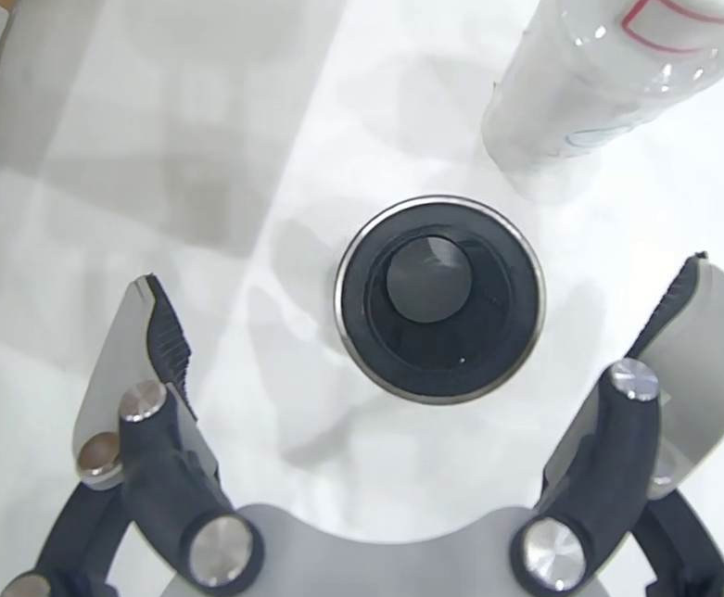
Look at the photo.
distance from the surface at (138, 403) to the surface at (711, 345)? (in centimetres)

10.9 centimeters

checking depth order, the surface at (164, 345) or the surface at (711, 345) nearer the camera?

the surface at (711, 345)

Figure out whether the surface at (381, 171) or the surface at (138, 403) is nearer the camera.

the surface at (138, 403)

Estimate the real-world distance between the surface at (661, 286) and the surface at (381, 171). (in centimetres)

12.0 centimeters

I want to know how far the surface at (4, 446) is from the camera. (in centimetres)

20.4 centimeters

Is the surface at (697, 535) out past 5 centimeters from the camera? (yes/no)

yes

